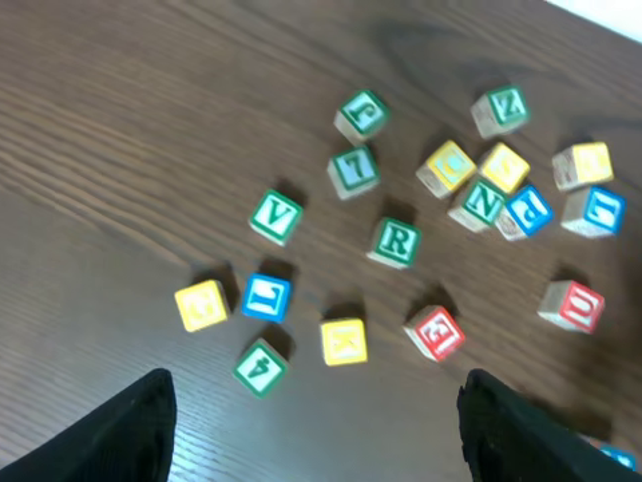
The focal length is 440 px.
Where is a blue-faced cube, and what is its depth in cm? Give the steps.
Pixel: (595, 208)
Edges: (586, 235), (602, 188)
Apparent size = √((602 - 586)² + (235 - 188)²) = 50 px
Physical size ≈ 4.0 cm
Depth = focal length · physical size / apparent size = 440 · 4.0 / 50 = 35.2 cm
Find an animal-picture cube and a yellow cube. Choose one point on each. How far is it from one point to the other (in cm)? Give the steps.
Animal-picture cube: pixel (443, 173), depth ≈ 34.0 cm
Yellow cube: pixel (199, 300), depth ≈ 31.4 cm
Gap across the image ≈ 20.7 cm
Depth gap = 34.0 - 31.4 = 2.6 cm
Total distance = √(gap across the image² + depth gap²) = √(20.7² + 2.6²) = 20.9 cm
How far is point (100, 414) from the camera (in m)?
0.072
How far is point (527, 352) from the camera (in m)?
0.358
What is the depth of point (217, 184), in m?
0.356
